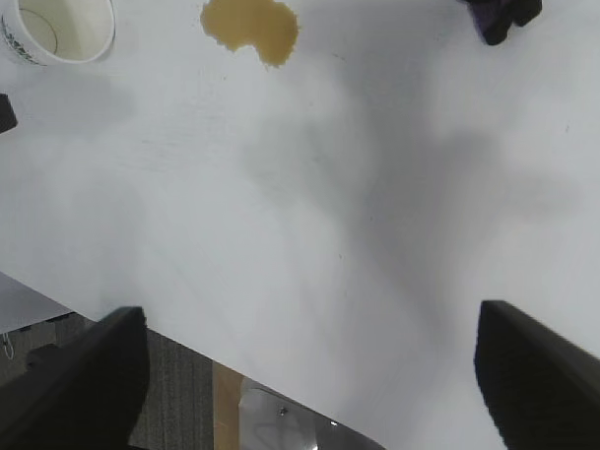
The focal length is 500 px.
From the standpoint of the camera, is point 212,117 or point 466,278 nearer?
point 466,278

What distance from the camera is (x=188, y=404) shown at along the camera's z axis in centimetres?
168.1

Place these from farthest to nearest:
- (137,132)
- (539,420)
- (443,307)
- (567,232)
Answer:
(137,132) > (443,307) > (567,232) > (539,420)

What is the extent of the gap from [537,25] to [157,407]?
5.920 feet

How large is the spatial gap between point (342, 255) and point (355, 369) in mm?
79

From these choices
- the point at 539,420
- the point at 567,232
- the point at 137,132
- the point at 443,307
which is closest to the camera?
the point at 539,420

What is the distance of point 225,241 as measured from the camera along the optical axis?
1.356 feet

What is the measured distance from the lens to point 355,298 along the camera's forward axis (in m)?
0.35

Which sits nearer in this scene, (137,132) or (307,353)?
(307,353)

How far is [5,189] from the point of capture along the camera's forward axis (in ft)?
2.04

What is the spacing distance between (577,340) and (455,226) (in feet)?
0.28

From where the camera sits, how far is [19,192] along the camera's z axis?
0.60 meters

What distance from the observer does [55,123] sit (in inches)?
21.30

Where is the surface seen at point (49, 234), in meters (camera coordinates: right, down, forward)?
(-0.280, 0.011, 0.573)

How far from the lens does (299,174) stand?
36.2cm

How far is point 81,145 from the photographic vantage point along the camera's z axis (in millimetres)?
518

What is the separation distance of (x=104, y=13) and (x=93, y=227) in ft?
0.69

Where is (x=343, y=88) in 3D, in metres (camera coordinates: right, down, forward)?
(0.029, -0.090, 0.331)

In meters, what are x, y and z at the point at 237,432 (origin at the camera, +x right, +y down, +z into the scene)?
(-0.052, 0.174, 0.432)

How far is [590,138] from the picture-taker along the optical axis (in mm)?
254

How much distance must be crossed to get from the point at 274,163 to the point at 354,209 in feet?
0.24

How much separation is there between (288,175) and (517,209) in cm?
15.9

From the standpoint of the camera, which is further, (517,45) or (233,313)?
(233,313)
